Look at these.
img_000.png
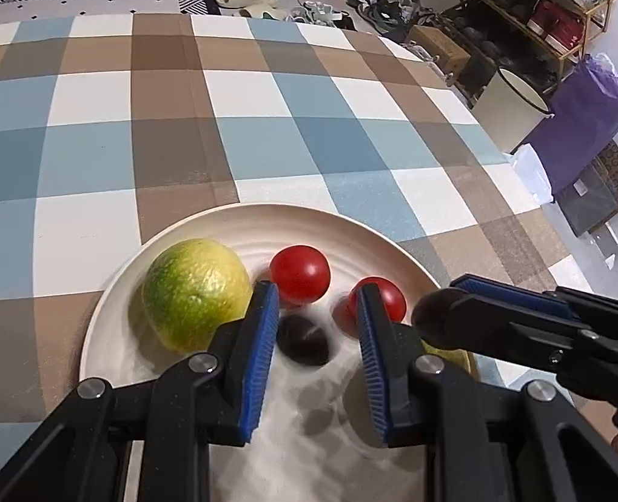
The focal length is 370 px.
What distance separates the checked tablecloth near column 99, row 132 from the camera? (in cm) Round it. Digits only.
22
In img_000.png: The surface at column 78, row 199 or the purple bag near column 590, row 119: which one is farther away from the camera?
purple bag near column 590, row 119
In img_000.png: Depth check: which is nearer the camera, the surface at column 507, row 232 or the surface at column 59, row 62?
surface at column 59, row 62
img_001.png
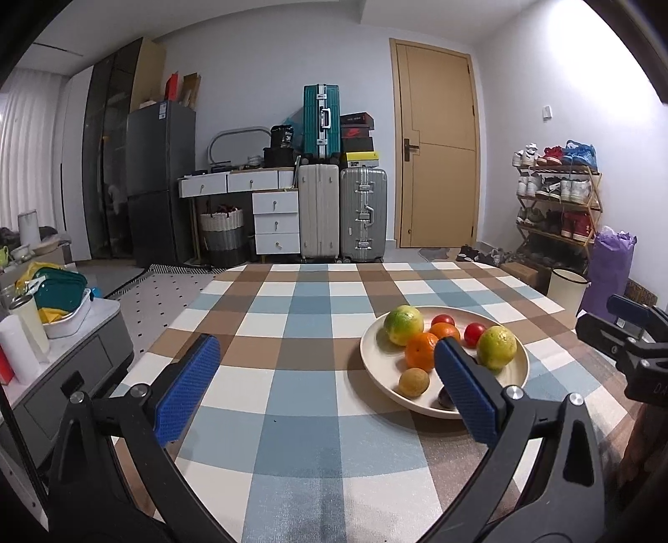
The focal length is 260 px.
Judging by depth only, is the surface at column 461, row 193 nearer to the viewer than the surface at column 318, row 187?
no
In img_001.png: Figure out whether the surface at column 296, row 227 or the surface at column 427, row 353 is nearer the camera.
surface at column 427, row 353
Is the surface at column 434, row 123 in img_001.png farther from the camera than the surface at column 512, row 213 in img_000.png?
yes
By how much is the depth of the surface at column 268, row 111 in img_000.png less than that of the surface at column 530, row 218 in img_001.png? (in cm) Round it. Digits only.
105
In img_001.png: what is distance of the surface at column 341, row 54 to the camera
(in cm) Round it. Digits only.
187
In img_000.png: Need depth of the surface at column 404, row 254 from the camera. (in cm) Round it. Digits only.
21
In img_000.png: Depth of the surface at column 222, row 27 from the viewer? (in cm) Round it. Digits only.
34
